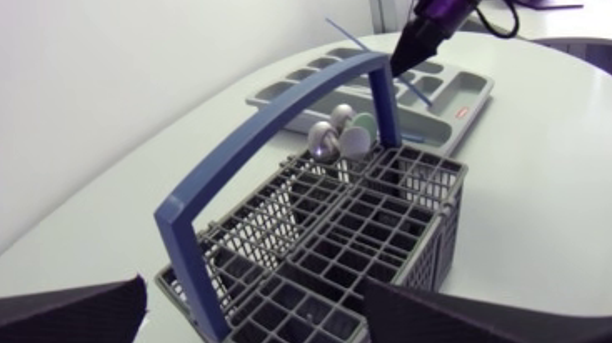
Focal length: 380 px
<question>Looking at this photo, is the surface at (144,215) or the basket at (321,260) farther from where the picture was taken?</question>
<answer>Of the two, the surface at (144,215) and the basket at (321,260), the farther is the surface at (144,215).</answer>
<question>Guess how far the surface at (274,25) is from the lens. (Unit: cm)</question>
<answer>The distance from the camera to the surface at (274,25) is 99 centimeters.</answer>
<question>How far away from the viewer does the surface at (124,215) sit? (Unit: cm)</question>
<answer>Measured from the camera, the surface at (124,215) is 53 centimeters away.</answer>
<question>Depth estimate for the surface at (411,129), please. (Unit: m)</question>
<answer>In camera coordinates, the surface at (411,129) has a depth of 0.55 meters.</answer>
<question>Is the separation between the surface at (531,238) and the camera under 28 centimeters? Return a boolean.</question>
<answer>False</answer>
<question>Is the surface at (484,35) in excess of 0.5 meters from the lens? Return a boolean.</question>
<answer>True</answer>
